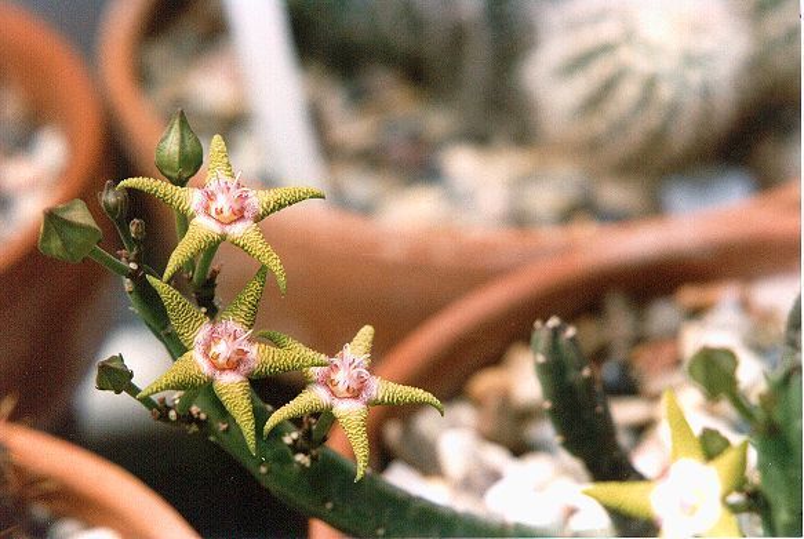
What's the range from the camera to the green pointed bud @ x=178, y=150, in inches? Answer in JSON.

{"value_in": 7.9}

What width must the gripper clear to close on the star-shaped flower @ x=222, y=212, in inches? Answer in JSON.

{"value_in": 0.9}

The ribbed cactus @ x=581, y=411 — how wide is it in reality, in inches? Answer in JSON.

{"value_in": 0.3}

